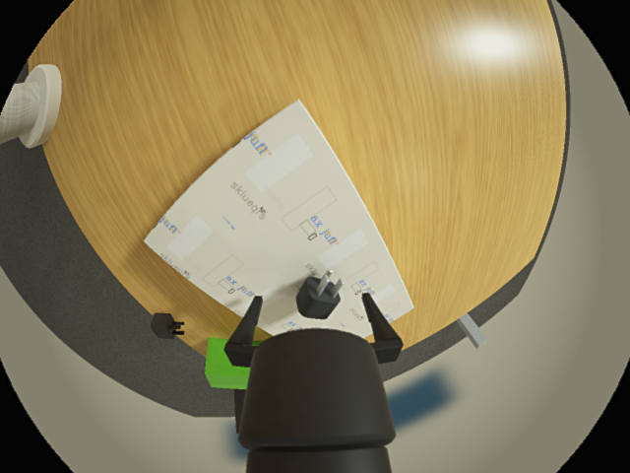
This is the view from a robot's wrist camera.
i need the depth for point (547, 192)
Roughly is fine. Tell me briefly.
About 28 cm from the camera.

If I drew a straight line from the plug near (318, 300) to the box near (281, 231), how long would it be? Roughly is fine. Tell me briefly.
Around 6 cm, point to point.

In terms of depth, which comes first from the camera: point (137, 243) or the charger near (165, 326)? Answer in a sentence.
That's point (137, 243).

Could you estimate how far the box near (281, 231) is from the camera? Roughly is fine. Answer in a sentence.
The box near (281, 231) sits about 14 cm away.

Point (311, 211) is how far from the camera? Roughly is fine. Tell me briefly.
Estimated at 14 cm.

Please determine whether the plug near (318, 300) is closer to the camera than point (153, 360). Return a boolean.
True

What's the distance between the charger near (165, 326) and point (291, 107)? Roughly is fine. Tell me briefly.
Approximately 27 cm.

